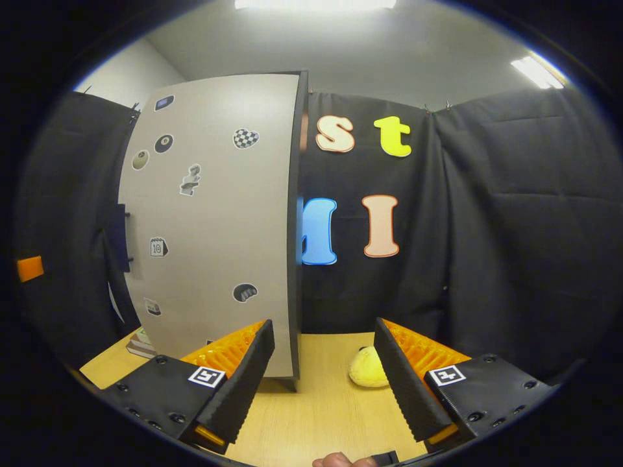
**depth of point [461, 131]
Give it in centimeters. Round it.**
72

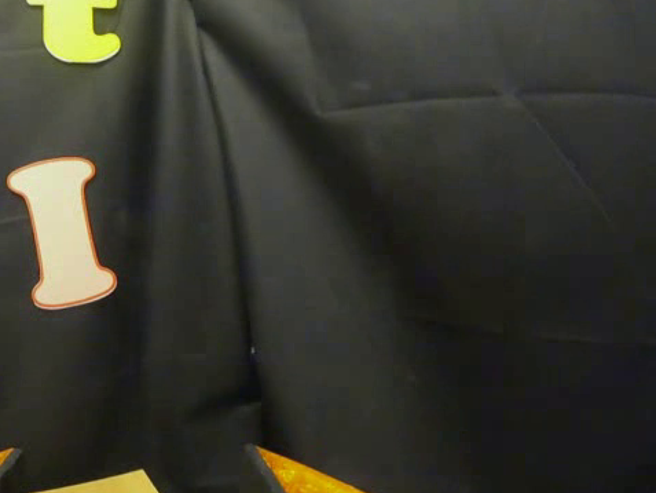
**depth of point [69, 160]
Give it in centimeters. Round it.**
70

